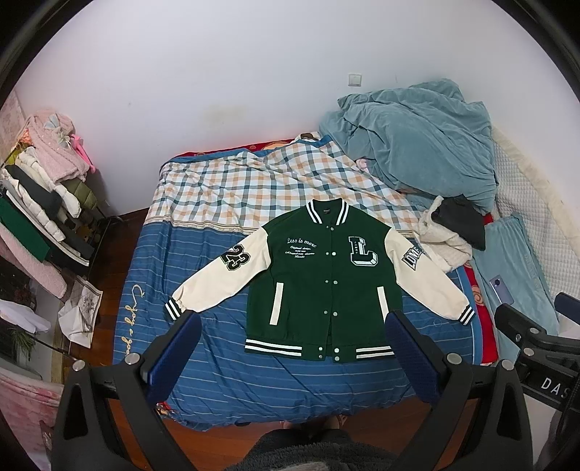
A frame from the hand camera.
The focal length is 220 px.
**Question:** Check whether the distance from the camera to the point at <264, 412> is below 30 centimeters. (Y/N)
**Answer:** N

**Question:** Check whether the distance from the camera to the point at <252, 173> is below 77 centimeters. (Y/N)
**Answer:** N

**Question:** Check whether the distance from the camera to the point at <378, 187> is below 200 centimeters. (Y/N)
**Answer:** Y

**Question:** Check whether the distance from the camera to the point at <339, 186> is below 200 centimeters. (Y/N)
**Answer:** Y

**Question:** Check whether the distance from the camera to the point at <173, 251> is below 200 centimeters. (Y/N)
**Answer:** Y

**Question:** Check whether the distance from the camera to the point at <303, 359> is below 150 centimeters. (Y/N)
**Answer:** Y

